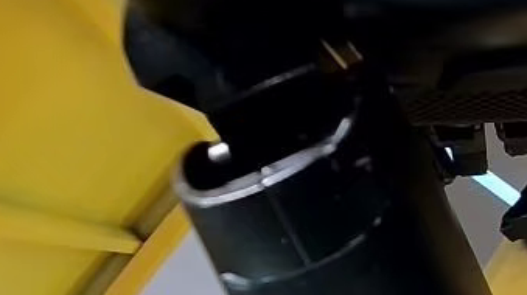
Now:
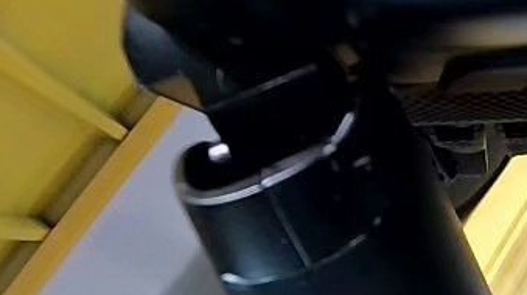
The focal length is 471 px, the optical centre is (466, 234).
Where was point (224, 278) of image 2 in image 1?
on the gripper
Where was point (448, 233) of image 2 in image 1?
on the gripper
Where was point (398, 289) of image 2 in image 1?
on the gripper
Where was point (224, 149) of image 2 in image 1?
on the gripper
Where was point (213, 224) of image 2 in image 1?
on the gripper
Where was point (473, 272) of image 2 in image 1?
on the gripper
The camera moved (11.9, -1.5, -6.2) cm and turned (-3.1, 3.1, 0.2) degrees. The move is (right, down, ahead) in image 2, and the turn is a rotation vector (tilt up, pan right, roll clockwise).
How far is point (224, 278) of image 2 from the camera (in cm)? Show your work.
In image 1: it moves with the camera, so can't triangulate
Estimated depth ≈ 5.6 cm
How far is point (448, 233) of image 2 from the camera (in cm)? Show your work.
In image 1: it moves with the camera, so can't triangulate
Estimated depth ≈ 6.2 cm
